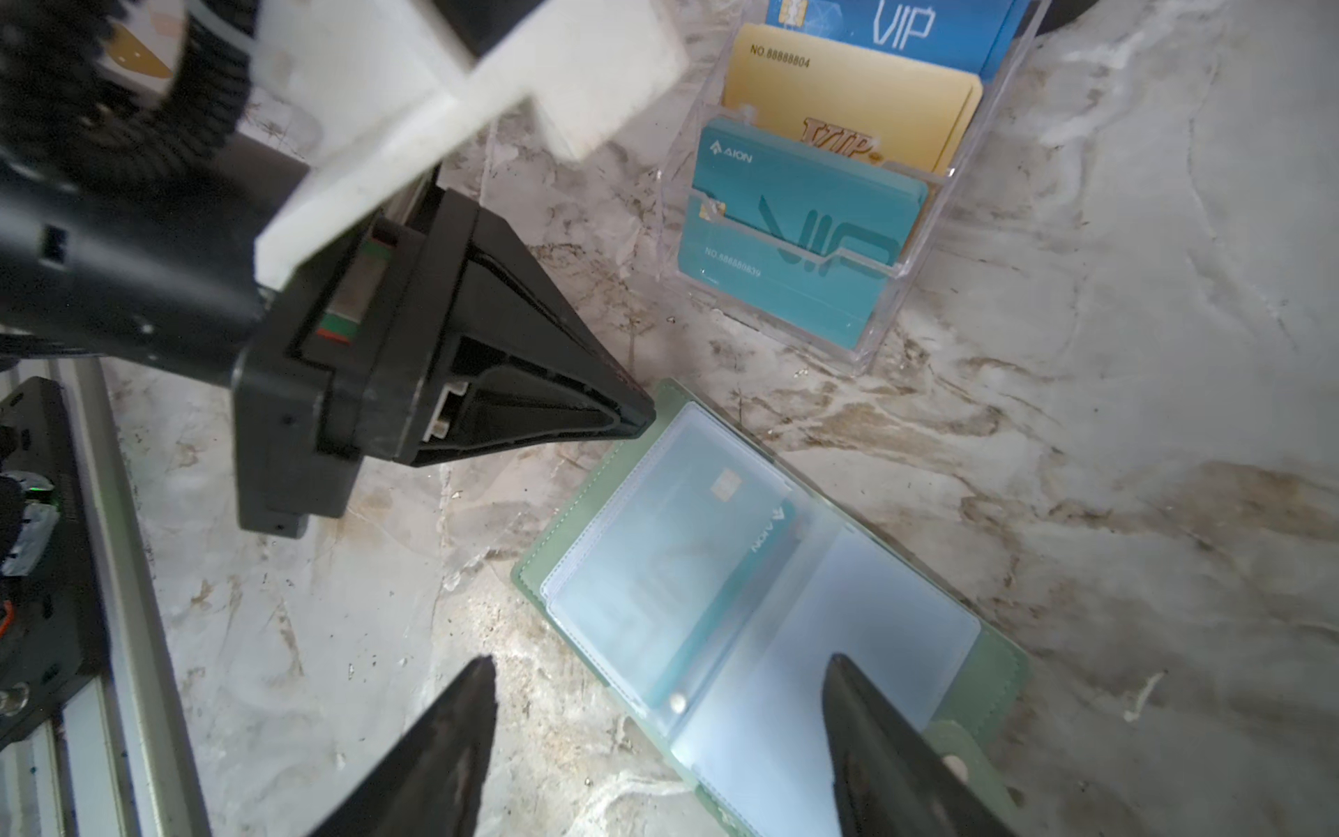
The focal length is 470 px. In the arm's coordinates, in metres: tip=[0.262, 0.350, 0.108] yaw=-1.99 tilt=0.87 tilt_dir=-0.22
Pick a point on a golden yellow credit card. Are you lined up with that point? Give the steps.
Golden yellow credit card: at (872, 106)
Going straight down, the gripper lands at: (706, 651)
Gap right in the image ≈ 0.074 m
Gap up in the image ≈ 0.170 m
Image right, in the arm's axes = (cos(yaw), sin(yaw)) = (cos(-1.99), sin(-1.99)) = (-0.407, -0.913)
Image up, in the arm's axes = (-sin(yaw), cos(yaw)) = (0.913, -0.407)
Move = gap right × image right + gap up × image up = 0.074 × (-0.407, -0.913) + 0.170 × (0.913, -0.407) = (0.125, -0.137) m
New position = tip + move = (0.262, 0.350) + (0.125, -0.137) = (0.387, 0.213) m
Distance to move = √(0.125² + (-0.137)²) = 0.185 m
Lined up (within 0.02 m)? 0.185 ≥ 0.02, so no
